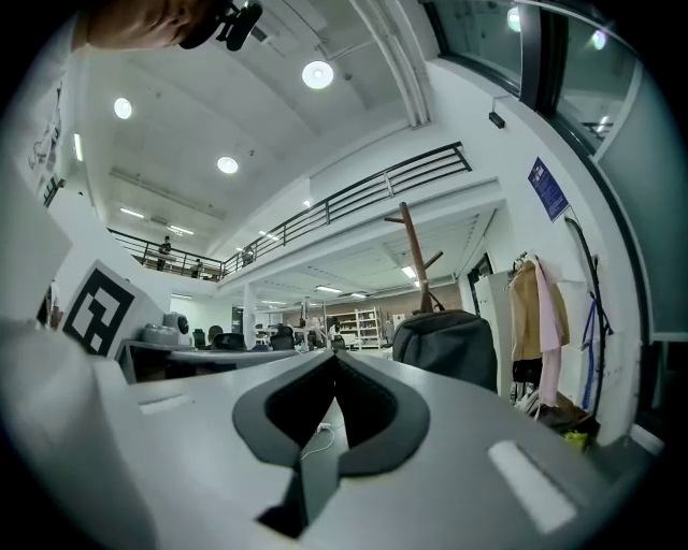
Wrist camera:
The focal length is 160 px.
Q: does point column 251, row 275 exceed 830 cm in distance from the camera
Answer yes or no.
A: No
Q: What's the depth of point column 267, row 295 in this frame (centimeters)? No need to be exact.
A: Approx. 597 cm
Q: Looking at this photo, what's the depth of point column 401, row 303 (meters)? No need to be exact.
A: Approx. 6.34 m
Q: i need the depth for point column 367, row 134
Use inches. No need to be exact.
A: Approx. 116 in
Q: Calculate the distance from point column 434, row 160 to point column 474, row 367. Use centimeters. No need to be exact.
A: Approx. 307 cm
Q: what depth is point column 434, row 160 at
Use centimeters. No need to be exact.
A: Approx. 219 cm
